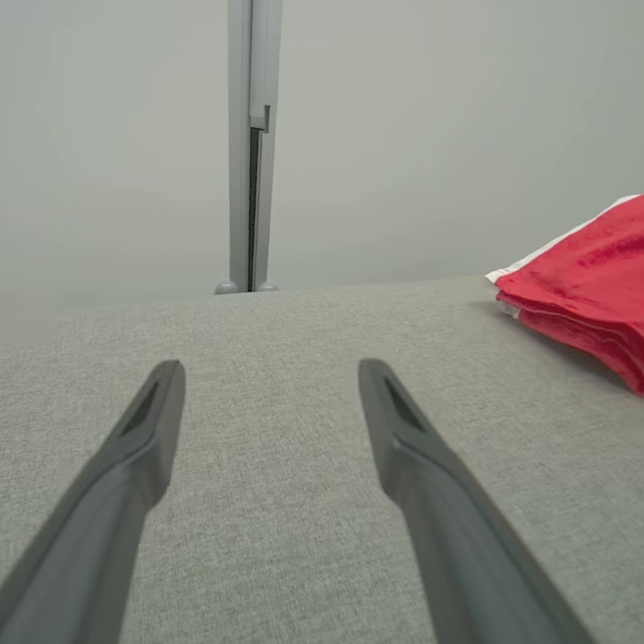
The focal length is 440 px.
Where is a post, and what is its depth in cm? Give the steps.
Location: (248, 134)
Edges: (229, 145), (273, 147)
Apparent size = √((273 - 229)² + (147 - 145)²) = 44 px
True size ≈ 6.6 cm
Distance from the camera = focal length × true size / apparent size = 440 × 6.6 / 44 = 66.0 cm
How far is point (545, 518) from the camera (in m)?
0.202
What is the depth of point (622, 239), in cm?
33.1
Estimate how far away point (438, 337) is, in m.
0.344
